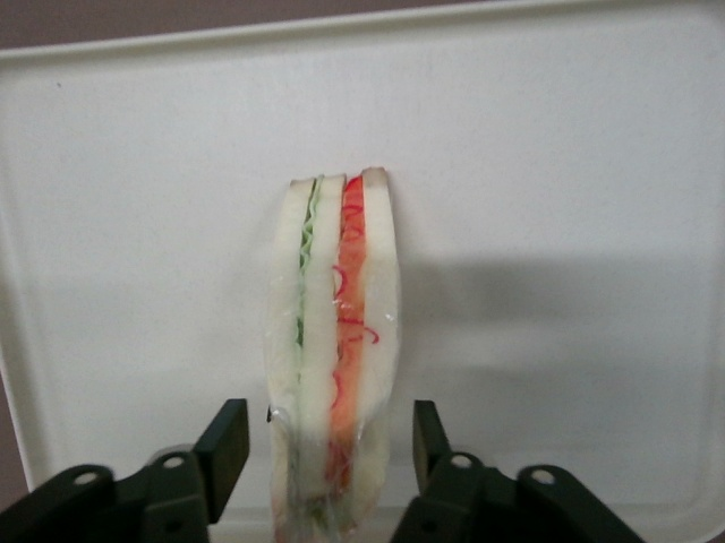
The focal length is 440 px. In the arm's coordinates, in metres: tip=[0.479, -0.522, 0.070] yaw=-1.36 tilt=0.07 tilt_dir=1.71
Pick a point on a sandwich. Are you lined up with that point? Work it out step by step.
Sandwich: at (334, 351)
Where the gripper would land: (333, 417)
Error right in the image ≈ 0.002 m
Error up in the image ≈ 0.028 m
Image right, in the arm's axes = (cos(yaw), sin(yaw)) = (cos(-1.36), sin(-1.36)) = (0.209, -0.978)
Image up, in the arm's axes = (-sin(yaw), cos(yaw)) = (0.978, 0.209)
Move = error right * image right + error up * image up = 0.002 * (0.209, -0.978) + 0.028 * (0.978, 0.209) = (0.028, 0.004) m
Target = tip + move = (0.479, -0.522) + (0.028, 0.004) = (0.507, -0.518) m
Length of the move = sqrt(0.028^2 + 0.004^2) = 0.028 m
Lined up (within 0.02 m)? 0.028 >= 0.02, so no
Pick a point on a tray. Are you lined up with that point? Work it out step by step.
Tray: at (566, 170)
Where the gripper would land: (333, 417)
Error right in the image ≈ 0.103 m
Error up in the image ≈ 0.094 m
Image right, in the arm's axes = (cos(yaw), sin(yaw)) = (cos(-1.36), sin(-1.36)) = (0.209, -0.978)
Image up, in the arm's axes = (-sin(yaw), cos(yaw)) = (0.978, 0.209)
Move = error right * image right + error up * image up = 0.103 * (0.209, -0.978) + 0.094 * (0.978, 0.209) = (0.113, -0.081) m
Target = tip + move = (0.479, -0.522) + (0.113, -0.081) = (0.592, -0.603) m
Length of the move = sqrt(0.113^2 + (-0.081)^2) = 0.139 m
Lined up (within 0.02 m)? 0.139 >= 0.02, so no
